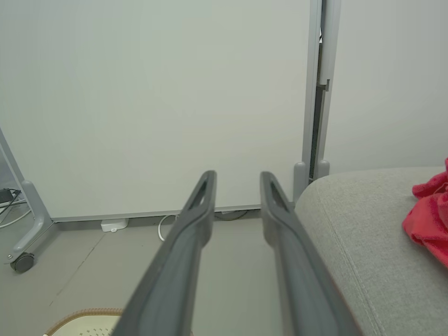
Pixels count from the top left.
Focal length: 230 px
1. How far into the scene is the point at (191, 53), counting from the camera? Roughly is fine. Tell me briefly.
Looks like 62 cm.
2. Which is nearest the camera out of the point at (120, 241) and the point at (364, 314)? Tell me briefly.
The point at (364, 314) is closer.
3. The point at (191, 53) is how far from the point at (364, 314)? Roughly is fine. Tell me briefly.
Roughly 66 cm in a straight line.
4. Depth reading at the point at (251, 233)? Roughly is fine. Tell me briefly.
Estimated at 82 cm.
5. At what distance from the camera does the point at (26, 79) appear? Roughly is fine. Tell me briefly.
Maybe 67 cm.
